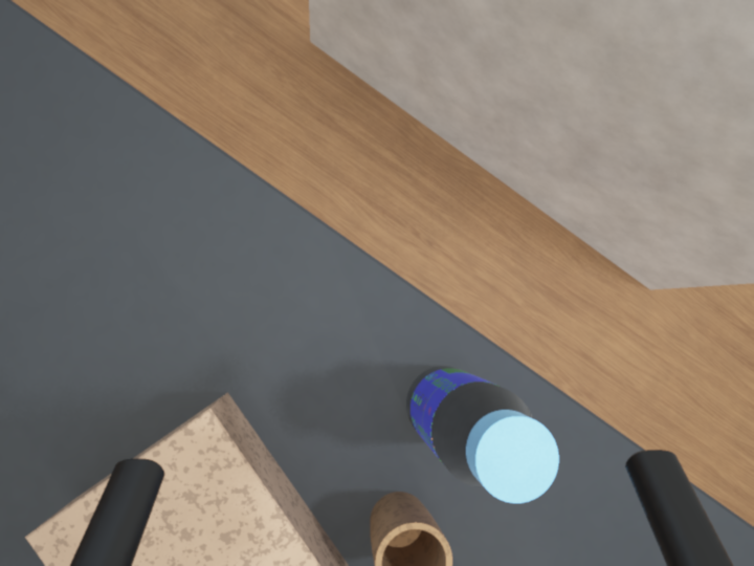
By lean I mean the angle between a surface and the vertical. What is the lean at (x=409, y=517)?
0°
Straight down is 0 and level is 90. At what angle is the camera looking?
6°
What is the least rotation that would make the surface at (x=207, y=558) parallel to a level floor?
0°
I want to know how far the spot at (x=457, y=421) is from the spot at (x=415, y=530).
11.8 centimeters
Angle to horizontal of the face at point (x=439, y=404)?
90°
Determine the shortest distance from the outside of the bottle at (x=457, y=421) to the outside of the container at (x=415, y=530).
2.9 centimeters
